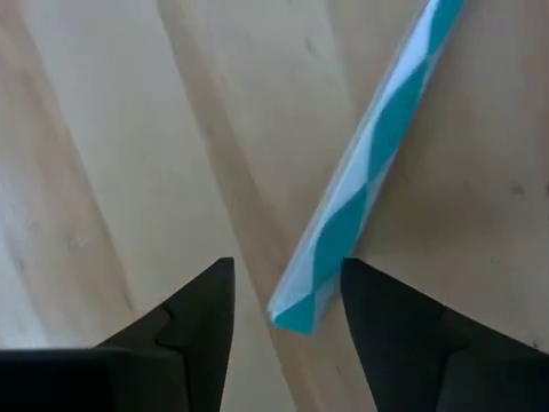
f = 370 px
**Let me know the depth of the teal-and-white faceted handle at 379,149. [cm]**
10.5

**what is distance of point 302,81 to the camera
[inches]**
4.4

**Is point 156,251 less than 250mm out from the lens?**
Yes.

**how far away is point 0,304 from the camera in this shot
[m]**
0.141

